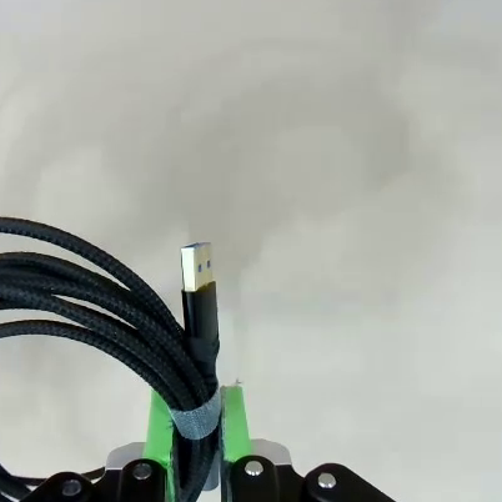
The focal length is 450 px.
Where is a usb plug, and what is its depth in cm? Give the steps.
Position in the image: (195, 271)
Edges: (194, 244), (199, 288)
Size in pixels = sqrt((199 - 194)^2 + (288 - 244)^2) = 44 px
Real size: about 1.2 cm
Distance from the camera = focal length * real size / size in pixels = 450 * 1.2 / 44 = 12.3 cm
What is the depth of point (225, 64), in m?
0.17
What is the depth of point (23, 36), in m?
0.17
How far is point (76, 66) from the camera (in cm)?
17.2
